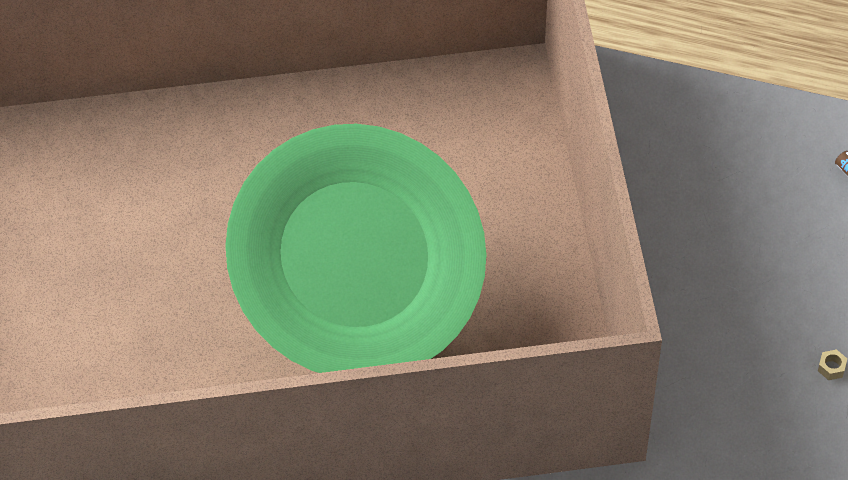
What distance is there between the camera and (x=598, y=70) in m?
1.970

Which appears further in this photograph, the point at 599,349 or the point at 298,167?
the point at 298,167

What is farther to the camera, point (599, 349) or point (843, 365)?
point (843, 365)

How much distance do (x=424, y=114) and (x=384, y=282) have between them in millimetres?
232

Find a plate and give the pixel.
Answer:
[355,249]

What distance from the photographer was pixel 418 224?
198.2 cm

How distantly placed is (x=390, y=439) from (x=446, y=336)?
3.80 inches

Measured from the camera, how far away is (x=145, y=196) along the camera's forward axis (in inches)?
83.16

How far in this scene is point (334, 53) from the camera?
7.106ft

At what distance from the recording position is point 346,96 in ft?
7.105

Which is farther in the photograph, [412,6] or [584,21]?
[412,6]

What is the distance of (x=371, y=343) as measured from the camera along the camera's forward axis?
1948 mm

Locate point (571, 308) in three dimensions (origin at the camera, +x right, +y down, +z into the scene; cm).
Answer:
(11.3, 5.2, 205.4)

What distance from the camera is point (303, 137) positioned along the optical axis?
6.466 ft

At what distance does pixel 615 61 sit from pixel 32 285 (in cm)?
50.6

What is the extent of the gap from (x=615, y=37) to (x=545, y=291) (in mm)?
1160

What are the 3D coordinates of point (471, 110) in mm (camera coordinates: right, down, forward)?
(38, -104, 2158)

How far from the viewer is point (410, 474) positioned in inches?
76.72
